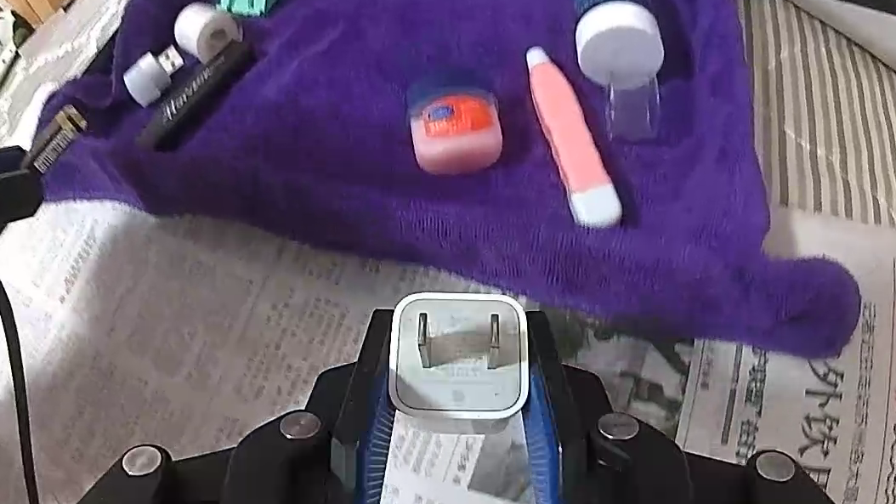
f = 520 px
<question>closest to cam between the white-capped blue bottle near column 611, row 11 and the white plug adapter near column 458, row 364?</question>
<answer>the white plug adapter</answer>
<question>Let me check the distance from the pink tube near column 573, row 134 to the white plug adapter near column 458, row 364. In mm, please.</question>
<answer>approximately 115 millimeters</answer>
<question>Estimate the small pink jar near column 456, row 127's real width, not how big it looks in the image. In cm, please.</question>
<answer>approximately 3.3 centimeters</answer>
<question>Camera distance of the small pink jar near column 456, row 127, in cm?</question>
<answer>approximately 19.0 centimeters</answer>
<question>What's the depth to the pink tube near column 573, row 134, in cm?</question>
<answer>approximately 19.1 centimeters</answer>
